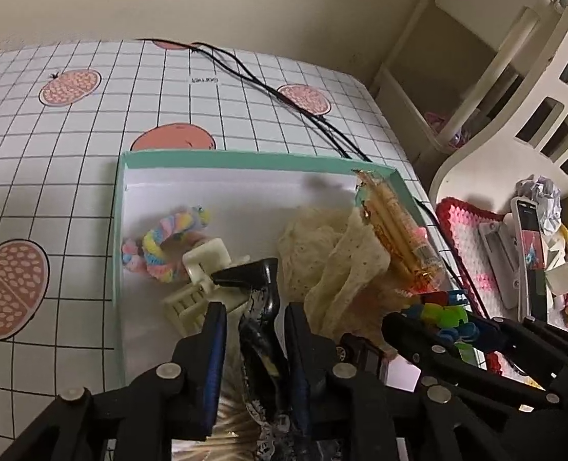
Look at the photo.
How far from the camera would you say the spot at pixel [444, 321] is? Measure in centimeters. 14.7 centimeters
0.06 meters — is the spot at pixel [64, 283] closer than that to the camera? No
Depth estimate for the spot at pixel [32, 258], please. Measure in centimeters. 15.0 centimeters
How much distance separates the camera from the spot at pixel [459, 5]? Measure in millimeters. 309 millimeters
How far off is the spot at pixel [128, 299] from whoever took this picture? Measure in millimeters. 161 millimeters
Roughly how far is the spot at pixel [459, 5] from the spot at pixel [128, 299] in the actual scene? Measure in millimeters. 515 millimeters
